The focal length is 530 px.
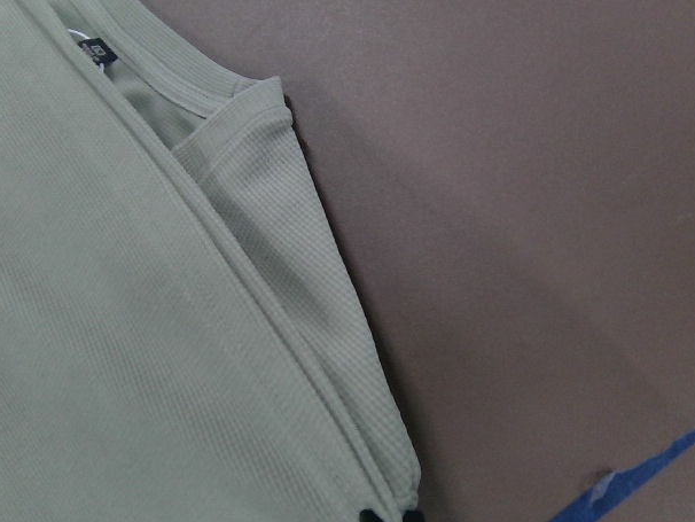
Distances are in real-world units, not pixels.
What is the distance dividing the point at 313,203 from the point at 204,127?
62mm

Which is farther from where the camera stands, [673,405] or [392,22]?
[392,22]

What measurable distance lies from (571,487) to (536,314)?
0.210ft

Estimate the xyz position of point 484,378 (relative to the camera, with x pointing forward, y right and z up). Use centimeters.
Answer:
(20.6, 5.3, -4.5)

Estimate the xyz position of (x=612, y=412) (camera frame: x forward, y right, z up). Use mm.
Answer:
(196, 98, -56)

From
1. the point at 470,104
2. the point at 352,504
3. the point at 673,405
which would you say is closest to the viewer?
the point at 352,504

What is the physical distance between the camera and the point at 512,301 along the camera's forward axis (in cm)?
20.7

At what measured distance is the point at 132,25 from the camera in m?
0.251

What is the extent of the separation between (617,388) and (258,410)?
13.2 cm

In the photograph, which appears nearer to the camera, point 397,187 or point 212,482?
point 212,482

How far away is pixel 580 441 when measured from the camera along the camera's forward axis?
197 millimetres

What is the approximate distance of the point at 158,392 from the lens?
205mm

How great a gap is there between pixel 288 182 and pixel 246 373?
8.1 centimetres

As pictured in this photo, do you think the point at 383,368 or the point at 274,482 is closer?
the point at 274,482

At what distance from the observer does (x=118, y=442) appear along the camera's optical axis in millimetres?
214

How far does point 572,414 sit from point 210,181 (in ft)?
0.566

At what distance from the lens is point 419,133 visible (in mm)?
221

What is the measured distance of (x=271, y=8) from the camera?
240mm

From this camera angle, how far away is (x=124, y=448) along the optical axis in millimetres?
213

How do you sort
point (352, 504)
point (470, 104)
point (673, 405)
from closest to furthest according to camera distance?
point (352, 504)
point (673, 405)
point (470, 104)

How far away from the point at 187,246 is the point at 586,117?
164 millimetres

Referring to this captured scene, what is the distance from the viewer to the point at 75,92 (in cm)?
23.1

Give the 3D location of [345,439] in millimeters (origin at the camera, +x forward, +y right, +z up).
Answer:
(170, -1, -57)
